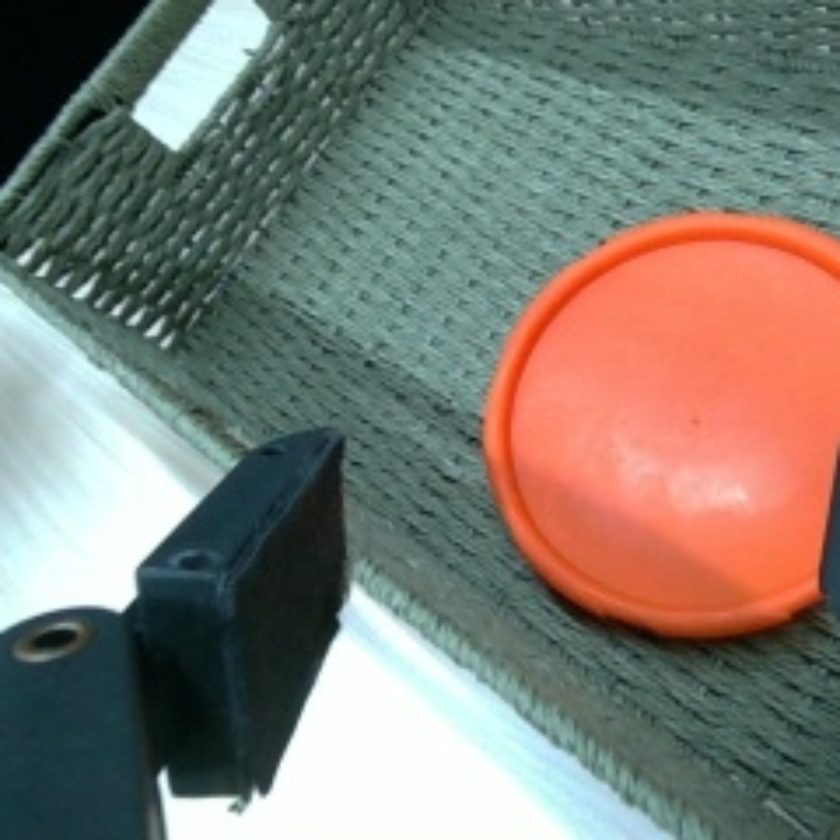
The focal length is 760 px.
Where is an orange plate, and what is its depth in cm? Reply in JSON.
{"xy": [719, 341], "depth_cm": 26.5}
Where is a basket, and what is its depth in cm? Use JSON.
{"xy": [292, 271], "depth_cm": 39.7}
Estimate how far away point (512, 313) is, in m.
0.331
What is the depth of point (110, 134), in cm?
33.5
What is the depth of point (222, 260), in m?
0.406
